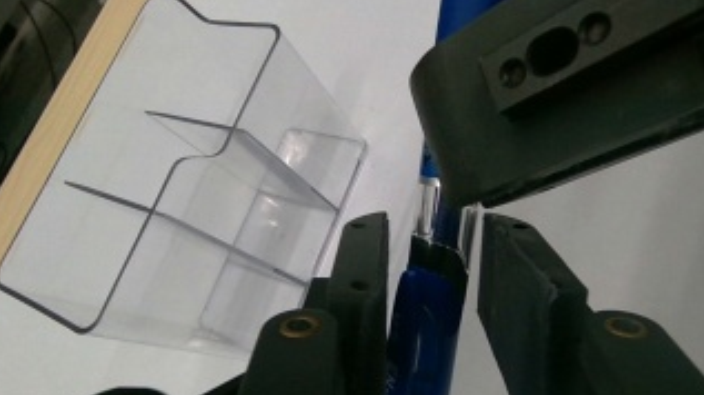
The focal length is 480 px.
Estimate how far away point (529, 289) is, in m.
0.08
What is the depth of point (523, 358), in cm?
7.8
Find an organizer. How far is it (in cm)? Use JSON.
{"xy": [174, 234], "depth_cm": 16.3}
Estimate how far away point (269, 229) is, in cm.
20.6
